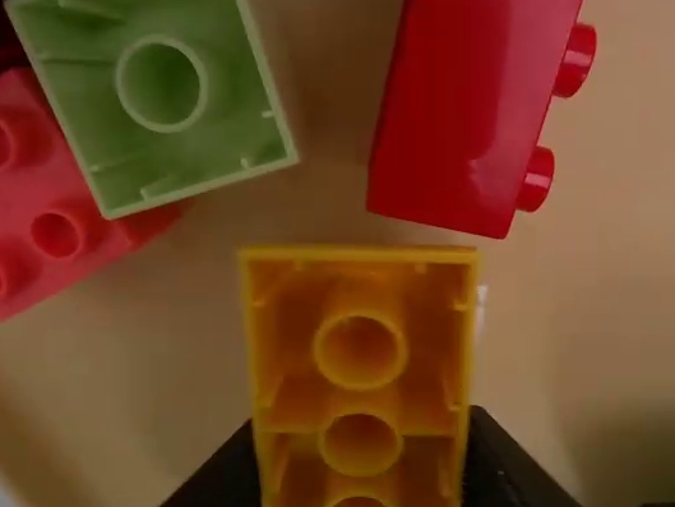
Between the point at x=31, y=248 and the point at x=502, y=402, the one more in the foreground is the point at x=31, y=248.
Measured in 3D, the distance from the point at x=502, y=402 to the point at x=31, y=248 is 100 millimeters.
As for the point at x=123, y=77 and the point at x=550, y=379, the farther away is the point at x=550, y=379.
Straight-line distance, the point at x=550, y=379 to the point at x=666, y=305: 29 millimeters.
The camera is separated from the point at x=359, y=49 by 90 millimeters.
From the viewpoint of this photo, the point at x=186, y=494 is 64 millimeters away.
